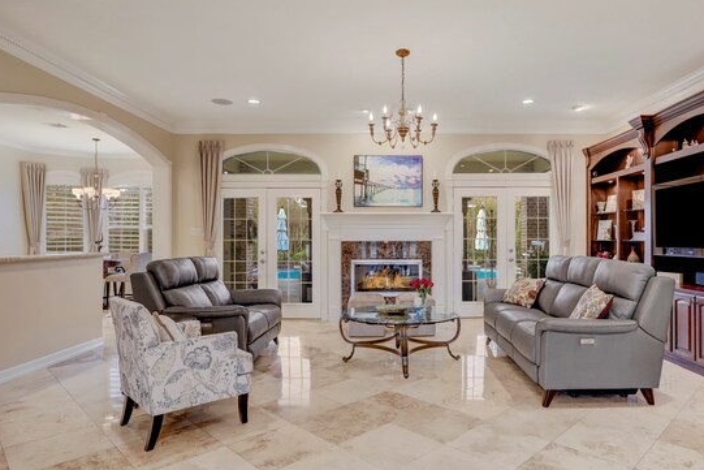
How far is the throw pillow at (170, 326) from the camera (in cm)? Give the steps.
Edge pixels: (157, 312), (179, 341)
Actual size ≈ 22.7 cm
Apparent size = √((179 - 157)² + (341 - 312)²) = 36 px
Focal length ≈ 430 px
Distance = focal length × actual size / apparent size = 430 × 22.7 / 36 = 271.1 cm
